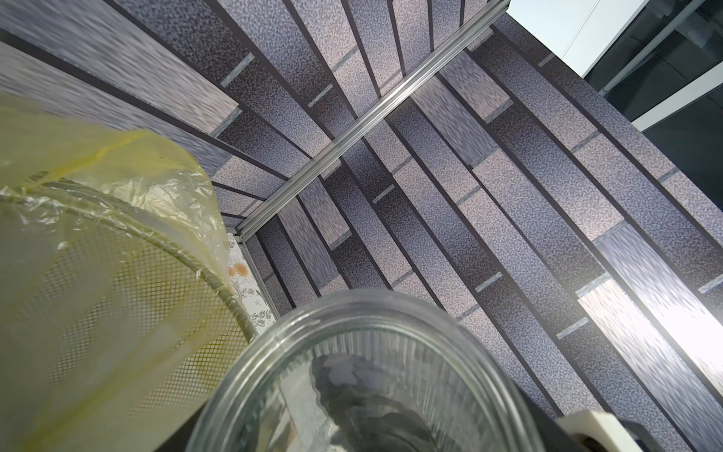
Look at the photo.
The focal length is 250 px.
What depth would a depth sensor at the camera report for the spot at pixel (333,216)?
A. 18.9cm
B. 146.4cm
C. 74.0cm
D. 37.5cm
C
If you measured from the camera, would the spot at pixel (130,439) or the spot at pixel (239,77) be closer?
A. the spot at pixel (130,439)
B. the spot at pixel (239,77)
A
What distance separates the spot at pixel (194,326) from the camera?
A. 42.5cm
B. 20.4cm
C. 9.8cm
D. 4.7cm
B
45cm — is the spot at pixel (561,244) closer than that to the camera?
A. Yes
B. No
B
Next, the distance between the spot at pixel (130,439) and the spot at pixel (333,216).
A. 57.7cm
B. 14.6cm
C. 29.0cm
A
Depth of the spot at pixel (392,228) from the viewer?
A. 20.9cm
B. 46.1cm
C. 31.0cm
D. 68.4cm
D
